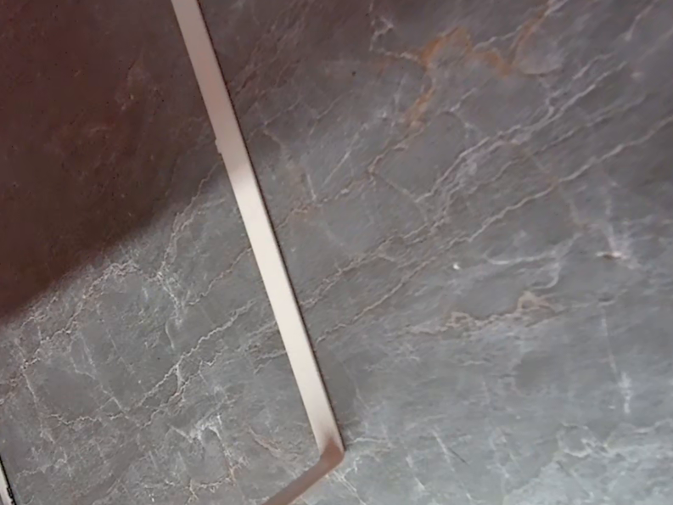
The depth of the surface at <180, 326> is 10.6 inches.
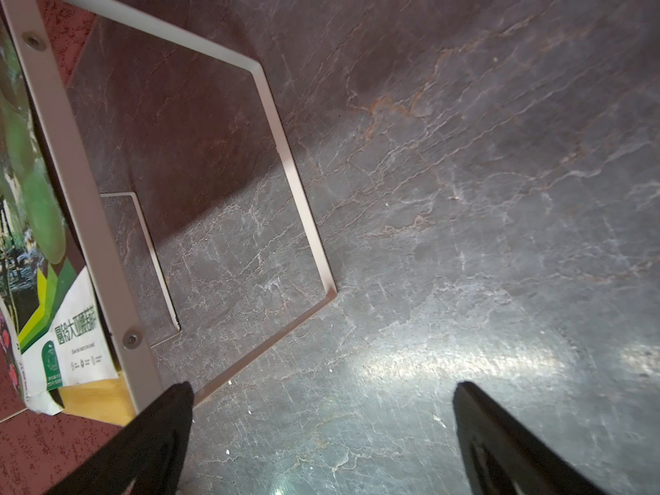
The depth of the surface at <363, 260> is 9.0 inches.
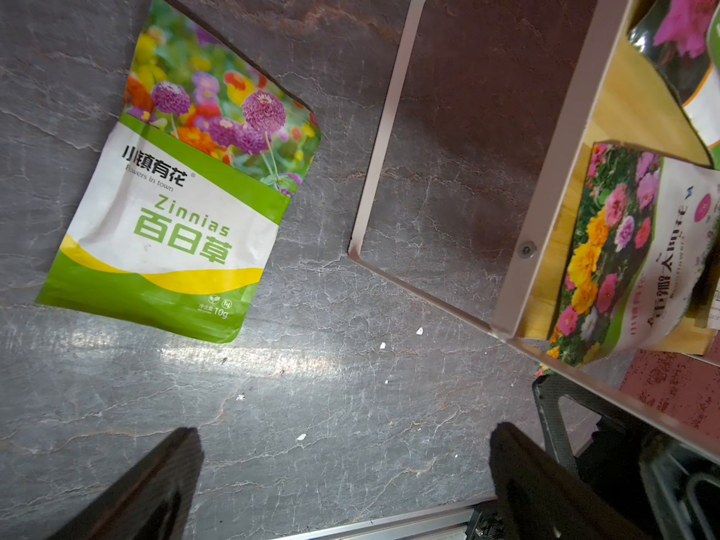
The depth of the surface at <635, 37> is 4.7 inches.
